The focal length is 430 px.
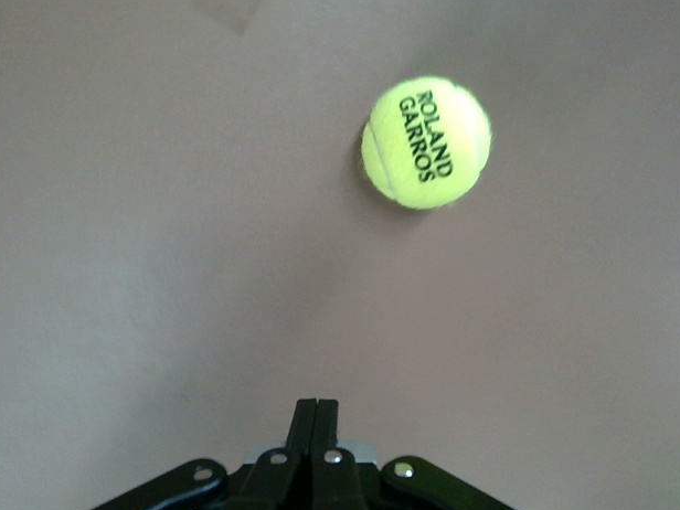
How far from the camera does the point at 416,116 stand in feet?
0.68

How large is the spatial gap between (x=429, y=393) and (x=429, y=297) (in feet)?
0.26

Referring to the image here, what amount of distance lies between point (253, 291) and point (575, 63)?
24.7cm

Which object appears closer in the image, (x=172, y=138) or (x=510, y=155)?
(x=172, y=138)

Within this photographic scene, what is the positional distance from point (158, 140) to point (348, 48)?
0.12 meters

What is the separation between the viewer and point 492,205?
0.924ft

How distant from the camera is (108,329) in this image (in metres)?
0.28

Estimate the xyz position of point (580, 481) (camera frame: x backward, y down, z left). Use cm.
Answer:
(-36.3, 19.8, -20.9)

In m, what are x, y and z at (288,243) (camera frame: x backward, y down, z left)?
(-0.274, -0.007, 0.033)

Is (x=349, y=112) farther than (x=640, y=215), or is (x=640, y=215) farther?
(x=640, y=215)

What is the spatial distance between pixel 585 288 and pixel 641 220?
60 millimetres

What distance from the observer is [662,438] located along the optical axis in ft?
1.18

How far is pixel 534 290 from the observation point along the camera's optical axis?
0.30 metres

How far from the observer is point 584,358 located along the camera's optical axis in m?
0.33

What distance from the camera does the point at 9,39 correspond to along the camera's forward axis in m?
0.23

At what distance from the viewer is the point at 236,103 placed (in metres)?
0.25

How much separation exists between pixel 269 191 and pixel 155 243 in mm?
78

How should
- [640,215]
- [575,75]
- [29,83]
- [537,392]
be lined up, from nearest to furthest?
[29,83] → [575,75] → [640,215] → [537,392]

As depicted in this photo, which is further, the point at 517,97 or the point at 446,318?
the point at 446,318

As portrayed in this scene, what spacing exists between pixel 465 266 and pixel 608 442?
0.21 metres

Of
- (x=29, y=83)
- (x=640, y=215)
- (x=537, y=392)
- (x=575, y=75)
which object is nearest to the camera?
(x=29, y=83)

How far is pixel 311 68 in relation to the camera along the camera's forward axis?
0.808 feet

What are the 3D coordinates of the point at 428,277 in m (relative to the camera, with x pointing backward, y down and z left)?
(-0.292, 0.016, -0.061)
